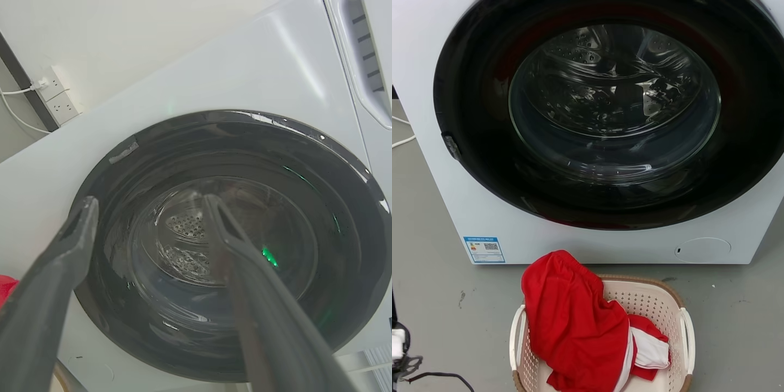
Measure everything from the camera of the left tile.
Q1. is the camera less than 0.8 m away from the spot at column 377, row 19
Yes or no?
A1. yes

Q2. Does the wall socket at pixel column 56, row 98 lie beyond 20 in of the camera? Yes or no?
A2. yes

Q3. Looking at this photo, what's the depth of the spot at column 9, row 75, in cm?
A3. 90.9 cm

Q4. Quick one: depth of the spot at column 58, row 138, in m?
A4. 0.380 m

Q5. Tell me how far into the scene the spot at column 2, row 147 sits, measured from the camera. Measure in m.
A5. 0.738 m

